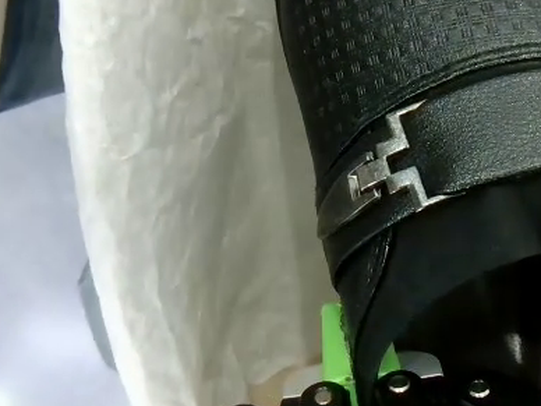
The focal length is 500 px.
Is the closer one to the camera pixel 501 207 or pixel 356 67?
pixel 501 207

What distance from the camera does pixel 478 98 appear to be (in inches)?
3.83

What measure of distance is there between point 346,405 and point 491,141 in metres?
0.07

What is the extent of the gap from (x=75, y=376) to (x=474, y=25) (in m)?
1.56

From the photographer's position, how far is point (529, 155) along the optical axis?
91 mm

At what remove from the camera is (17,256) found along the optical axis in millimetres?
1263

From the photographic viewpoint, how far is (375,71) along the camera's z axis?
4.31 inches

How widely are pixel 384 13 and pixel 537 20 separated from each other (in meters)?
0.04

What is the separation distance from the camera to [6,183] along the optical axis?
1.18 meters

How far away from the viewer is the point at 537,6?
3.89 inches

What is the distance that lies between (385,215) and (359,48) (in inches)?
1.59

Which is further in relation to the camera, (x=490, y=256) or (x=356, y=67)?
(x=356, y=67)

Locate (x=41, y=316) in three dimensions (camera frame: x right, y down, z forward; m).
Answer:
(-0.665, 0.323, 1.332)

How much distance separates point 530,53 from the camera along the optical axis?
97mm

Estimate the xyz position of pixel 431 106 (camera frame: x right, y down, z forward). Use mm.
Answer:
(34, -20, 101)

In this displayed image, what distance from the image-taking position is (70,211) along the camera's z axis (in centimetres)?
119.3

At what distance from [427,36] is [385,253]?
49mm

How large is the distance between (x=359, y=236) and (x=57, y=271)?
1.31 m

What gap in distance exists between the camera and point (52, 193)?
3.874ft

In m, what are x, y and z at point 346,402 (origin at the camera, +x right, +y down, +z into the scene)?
(0.016, 0.045, 0.106)
